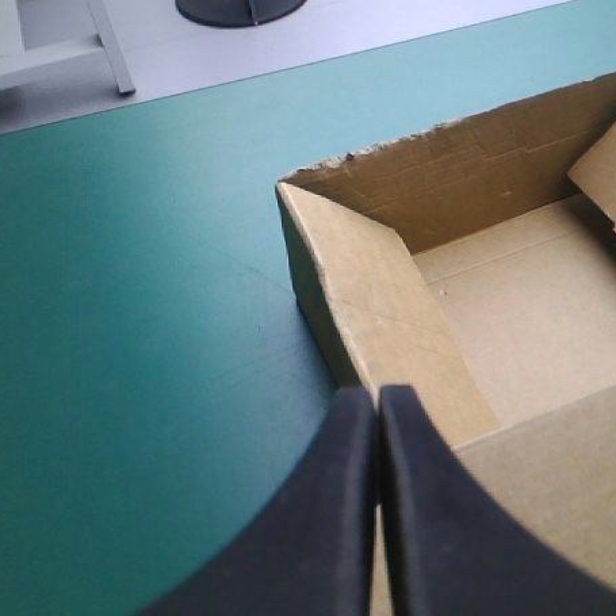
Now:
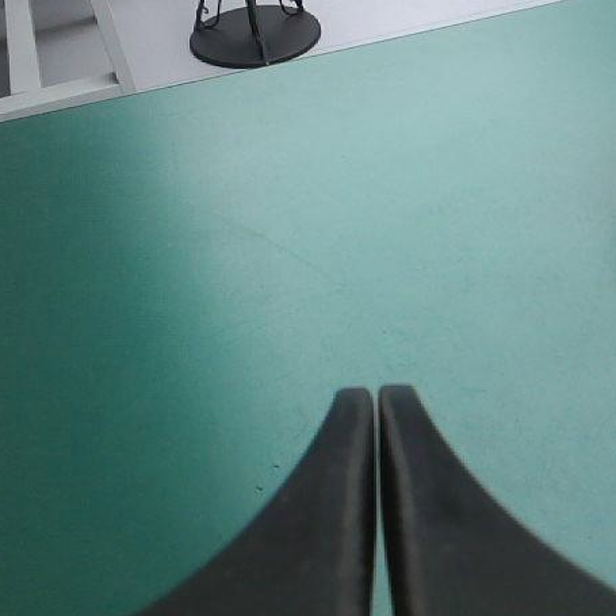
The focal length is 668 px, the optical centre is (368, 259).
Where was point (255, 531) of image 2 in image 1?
on the gripper
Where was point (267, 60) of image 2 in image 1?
[256, 20]
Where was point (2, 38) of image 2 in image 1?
out of view
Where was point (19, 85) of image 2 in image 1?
[1, 49]
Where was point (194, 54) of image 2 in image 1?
[180, 12]
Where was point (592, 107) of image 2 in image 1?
hidden
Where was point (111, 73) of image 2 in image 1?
[96, 36]
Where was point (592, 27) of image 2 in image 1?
[590, 35]
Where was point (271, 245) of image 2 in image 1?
[272, 283]
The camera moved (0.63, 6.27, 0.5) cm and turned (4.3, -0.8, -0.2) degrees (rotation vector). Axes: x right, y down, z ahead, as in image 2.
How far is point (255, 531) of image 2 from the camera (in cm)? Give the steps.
In image 1: it moves with the camera, so can't triangulate
Depth by eye ≈ 7.4 cm
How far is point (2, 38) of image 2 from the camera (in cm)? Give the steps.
In image 1: out of view, so can't triangulate
Depth by eye ≈ 316.1 cm
